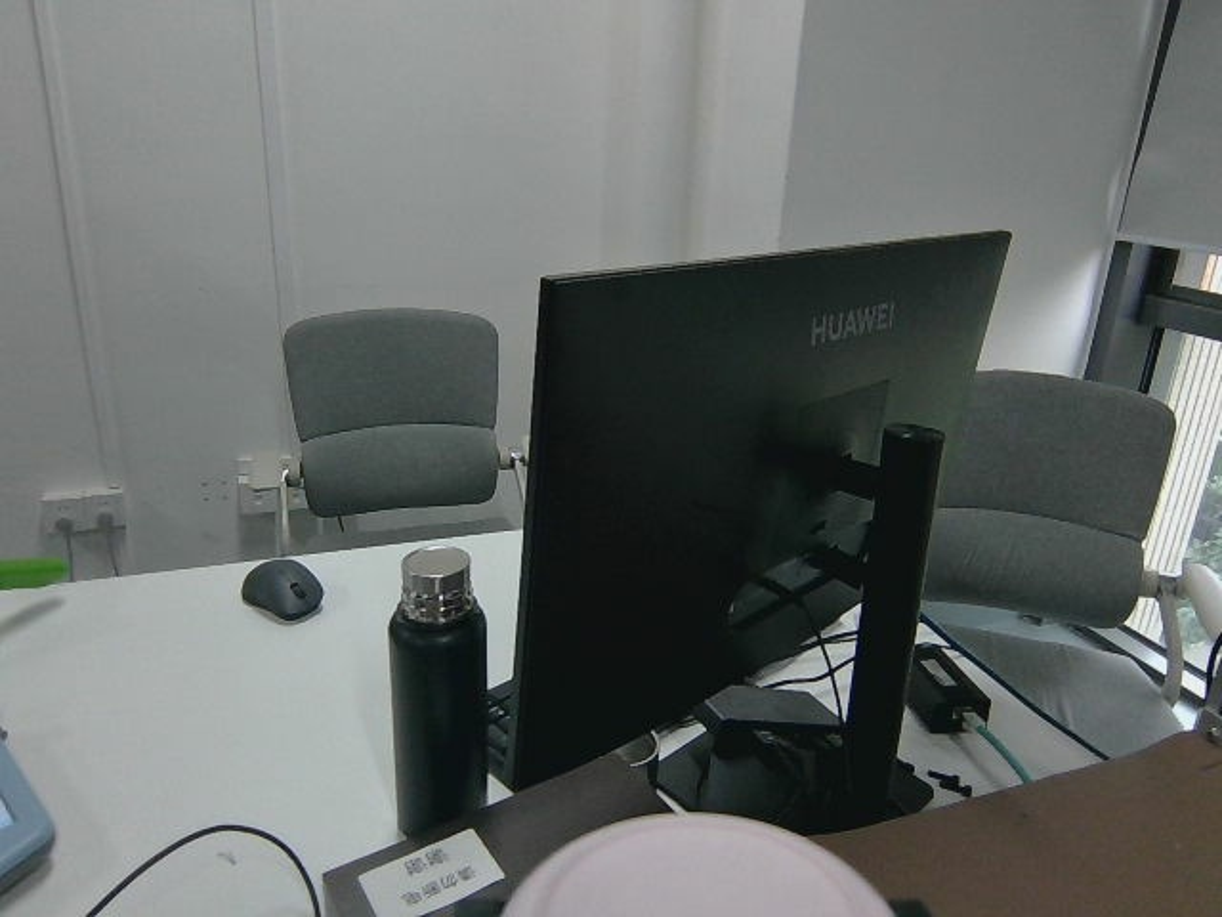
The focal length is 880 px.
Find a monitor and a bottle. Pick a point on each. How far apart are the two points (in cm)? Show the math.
Monitor: pixel (711, 392), depth ≈ 51.8 cm
Bottle: pixel (440, 631), depth ≈ 61.2 cm
Gap across the image ≈ 23.8 cm
Depth gap = 61.2 − 51.8 = 9.4 cm
Straight-line distance = √(gap across the image² + depth gap²) = √(23.8² + 9.4²) = 25.6 cm
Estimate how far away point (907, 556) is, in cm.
59.6
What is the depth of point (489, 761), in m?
0.742
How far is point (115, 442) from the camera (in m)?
2.096
